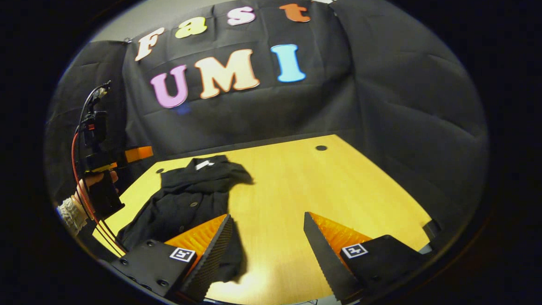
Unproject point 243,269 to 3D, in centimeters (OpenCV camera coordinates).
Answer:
(-4.7, 24.6, 20.2)

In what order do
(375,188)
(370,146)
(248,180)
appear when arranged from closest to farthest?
(375,188), (248,180), (370,146)

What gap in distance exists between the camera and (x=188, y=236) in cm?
8.7

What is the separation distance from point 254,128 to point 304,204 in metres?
0.676

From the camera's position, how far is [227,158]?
65.9 cm

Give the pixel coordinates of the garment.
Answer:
(187,200)

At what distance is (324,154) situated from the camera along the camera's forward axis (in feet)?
1.933

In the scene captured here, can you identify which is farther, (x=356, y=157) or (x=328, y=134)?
(x=328, y=134)

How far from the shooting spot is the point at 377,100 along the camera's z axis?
2.362ft

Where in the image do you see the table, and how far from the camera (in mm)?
[322, 197], 369 mm

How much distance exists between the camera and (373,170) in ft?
1.396

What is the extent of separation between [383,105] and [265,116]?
0.733 m

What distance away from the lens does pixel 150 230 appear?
262 mm

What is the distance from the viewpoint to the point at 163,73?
27.44 inches

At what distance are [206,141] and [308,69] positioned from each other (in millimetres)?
818

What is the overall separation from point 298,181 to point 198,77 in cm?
87.0

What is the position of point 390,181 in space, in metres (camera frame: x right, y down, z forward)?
(0.369, 0.092, 0.358)

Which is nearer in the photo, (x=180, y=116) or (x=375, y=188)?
(x=375, y=188)

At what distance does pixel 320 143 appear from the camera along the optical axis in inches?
27.55
